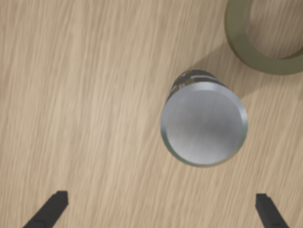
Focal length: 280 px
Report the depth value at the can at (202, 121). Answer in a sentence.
The range from the camera to the can at (202, 121) is 162 millimetres.
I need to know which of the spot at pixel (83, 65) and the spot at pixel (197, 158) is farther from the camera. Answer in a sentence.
In terms of distance to the camera, between the spot at pixel (83, 65) and the spot at pixel (197, 158) the larger belongs to the spot at pixel (83, 65).
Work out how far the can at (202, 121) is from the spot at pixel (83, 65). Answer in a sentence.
The direct distance between the can at (202, 121) and the spot at pixel (83, 65) works out to 179 millimetres.
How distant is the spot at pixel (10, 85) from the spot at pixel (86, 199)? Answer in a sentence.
Going straight from the spot at pixel (86, 199) to the spot at pixel (10, 85) covers 150 millimetres.
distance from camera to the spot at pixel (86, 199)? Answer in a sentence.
The spot at pixel (86, 199) is at a depth of 334 millimetres.
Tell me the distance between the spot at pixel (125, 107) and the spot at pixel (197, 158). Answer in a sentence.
The 3D distance between the spot at pixel (125, 107) and the spot at pixel (197, 158) comes to 152 millimetres.
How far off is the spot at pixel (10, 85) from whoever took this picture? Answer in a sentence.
The spot at pixel (10, 85) has a depth from the camera of 315 millimetres.
